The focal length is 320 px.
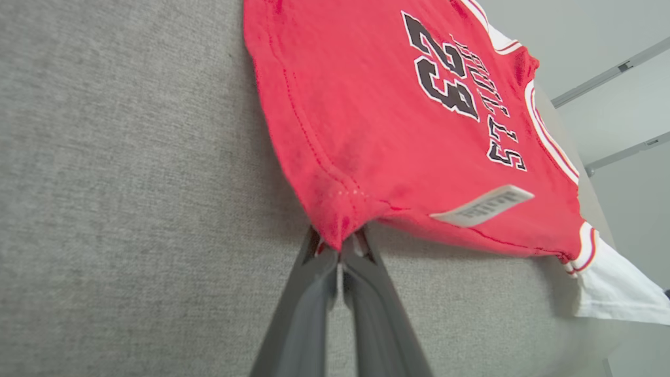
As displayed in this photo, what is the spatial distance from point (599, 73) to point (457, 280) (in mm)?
1213

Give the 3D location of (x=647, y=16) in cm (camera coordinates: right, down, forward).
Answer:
(85.7, -47.6, 80.3)

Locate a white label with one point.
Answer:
[483,204]

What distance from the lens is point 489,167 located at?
0.282 m

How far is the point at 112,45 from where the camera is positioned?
123mm

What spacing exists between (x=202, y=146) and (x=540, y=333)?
29.1cm

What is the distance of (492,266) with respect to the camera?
0.782 ft

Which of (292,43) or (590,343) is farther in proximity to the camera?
(590,343)

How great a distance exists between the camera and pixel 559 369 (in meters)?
0.272

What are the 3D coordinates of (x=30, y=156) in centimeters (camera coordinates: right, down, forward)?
(-9.5, -1.0, 9.9)

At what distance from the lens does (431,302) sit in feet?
0.606

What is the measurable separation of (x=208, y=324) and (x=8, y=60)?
0.110 m

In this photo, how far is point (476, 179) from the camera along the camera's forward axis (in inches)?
9.83

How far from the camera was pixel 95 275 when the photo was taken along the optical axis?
0.101m

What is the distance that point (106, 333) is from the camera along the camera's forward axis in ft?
0.321

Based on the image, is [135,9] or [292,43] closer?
[135,9]

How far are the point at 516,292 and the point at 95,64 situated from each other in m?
0.298

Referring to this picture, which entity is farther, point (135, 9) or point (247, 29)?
point (247, 29)
